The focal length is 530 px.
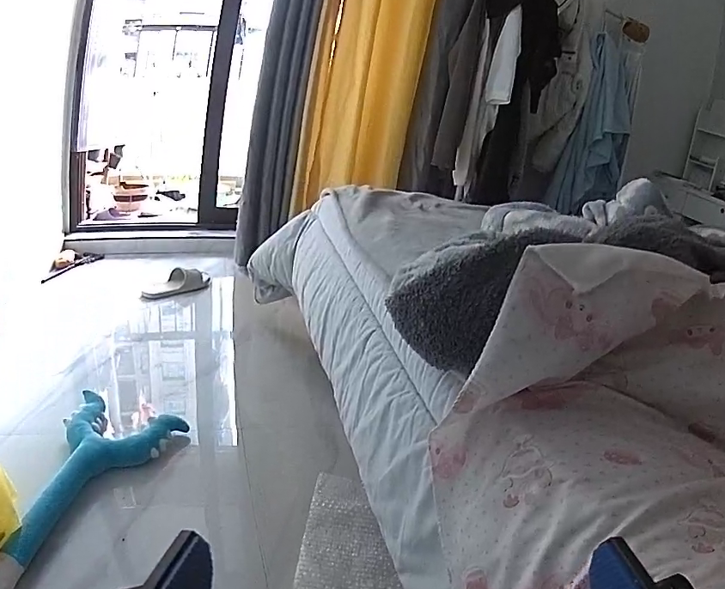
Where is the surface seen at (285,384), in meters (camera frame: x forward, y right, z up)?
(1.240, -0.184, -0.210)

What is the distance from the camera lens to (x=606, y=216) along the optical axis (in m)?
0.85

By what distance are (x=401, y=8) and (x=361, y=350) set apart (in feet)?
5.21

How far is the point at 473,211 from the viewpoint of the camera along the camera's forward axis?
45.03 inches

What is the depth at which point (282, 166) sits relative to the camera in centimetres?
189.1

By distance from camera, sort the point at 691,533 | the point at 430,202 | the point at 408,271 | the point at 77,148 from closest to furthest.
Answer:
the point at 691,533 < the point at 408,271 < the point at 430,202 < the point at 77,148

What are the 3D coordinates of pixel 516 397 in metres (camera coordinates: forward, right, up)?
(0.439, 0.134, -0.087)

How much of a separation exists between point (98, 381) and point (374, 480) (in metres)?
0.84

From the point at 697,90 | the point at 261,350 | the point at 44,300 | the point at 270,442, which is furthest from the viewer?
the point at 697,90

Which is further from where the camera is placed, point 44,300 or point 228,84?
point 228,84

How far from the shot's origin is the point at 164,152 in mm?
2492

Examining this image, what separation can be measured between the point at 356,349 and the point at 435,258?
0.31 metres

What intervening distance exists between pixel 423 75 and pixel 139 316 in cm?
135.1

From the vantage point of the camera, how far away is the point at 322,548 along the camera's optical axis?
2.520 feet

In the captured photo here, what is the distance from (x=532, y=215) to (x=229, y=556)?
2.185ft

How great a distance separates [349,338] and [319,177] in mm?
1297

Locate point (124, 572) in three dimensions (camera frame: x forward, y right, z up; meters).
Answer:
(0.654, -0.367, -0.395)

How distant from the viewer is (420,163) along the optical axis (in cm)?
204.1

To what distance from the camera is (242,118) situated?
2116 mm

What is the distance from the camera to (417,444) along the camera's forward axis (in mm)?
516

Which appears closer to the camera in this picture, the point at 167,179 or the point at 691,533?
the point at 691,533

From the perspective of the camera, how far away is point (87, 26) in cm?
173.4
